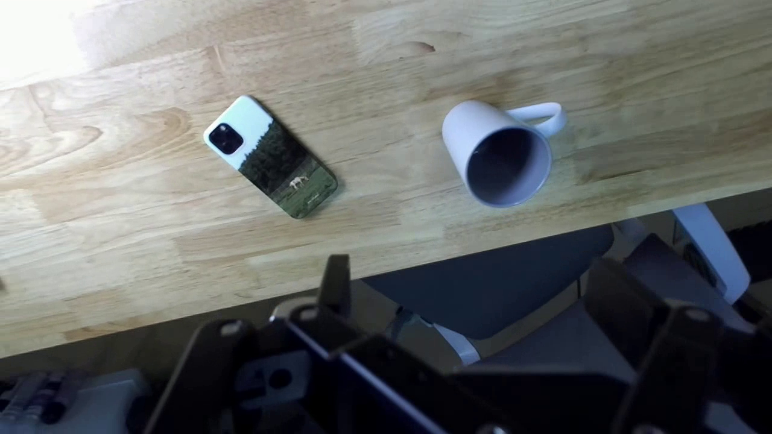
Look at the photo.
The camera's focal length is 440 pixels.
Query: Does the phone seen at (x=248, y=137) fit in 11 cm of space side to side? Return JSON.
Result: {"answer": true}
